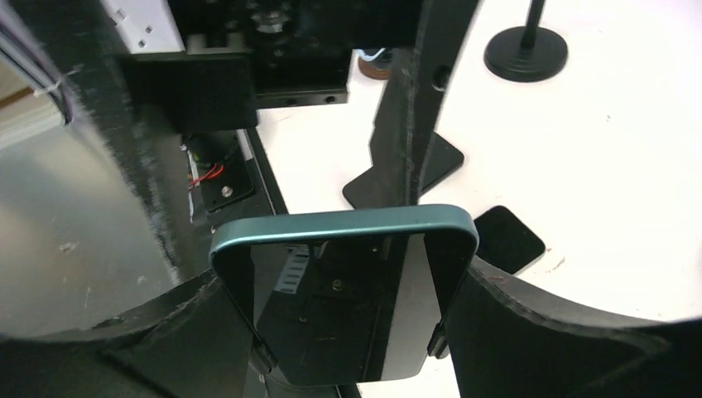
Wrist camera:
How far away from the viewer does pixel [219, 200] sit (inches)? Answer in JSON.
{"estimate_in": 18.4}
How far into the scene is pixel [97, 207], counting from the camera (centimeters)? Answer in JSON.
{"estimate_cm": 51.7}
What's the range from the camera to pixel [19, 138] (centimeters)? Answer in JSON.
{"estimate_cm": 65.0}
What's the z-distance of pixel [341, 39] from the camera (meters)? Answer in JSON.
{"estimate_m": 0.138}
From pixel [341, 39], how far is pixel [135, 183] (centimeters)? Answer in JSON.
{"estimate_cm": 9.3}
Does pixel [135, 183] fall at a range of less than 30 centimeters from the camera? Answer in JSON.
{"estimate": true}
